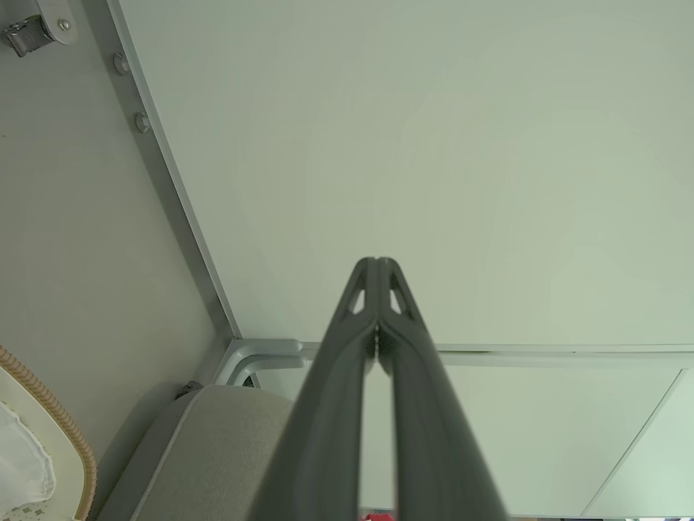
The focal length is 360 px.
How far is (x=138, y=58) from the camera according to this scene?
0.542 m

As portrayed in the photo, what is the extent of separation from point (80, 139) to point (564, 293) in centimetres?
91.0

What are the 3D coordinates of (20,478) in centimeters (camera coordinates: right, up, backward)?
(-34.2, -22.9, -37.0)

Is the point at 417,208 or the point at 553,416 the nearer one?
the point at 417,208

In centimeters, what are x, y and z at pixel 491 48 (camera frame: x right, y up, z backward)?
(20.3, 29.9, -47.4)

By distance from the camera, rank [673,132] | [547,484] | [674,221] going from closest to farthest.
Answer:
[673,132] → [674,221] → [547,484]

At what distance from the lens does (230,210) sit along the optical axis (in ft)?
2.269

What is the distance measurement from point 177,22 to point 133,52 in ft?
0.301

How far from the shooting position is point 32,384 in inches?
12.90

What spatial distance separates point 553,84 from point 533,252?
307mm

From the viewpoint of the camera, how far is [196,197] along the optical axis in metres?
0.682

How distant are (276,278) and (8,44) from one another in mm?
543

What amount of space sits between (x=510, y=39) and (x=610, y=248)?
42.8cm

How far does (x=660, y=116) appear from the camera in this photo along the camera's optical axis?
48.1 centimetres

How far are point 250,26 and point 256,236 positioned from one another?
1.203 feet

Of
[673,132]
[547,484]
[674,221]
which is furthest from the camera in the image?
[547,484]

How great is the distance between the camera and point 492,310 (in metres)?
0.767

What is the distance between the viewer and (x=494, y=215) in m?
0.631

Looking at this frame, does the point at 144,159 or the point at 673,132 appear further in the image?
the point at 144,159

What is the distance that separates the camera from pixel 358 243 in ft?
2.321

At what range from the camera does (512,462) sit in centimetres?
110.3

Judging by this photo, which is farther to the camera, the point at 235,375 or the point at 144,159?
the point at 235,375

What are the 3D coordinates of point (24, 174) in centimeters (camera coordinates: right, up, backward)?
(-41.5, 11.1, -45.4)
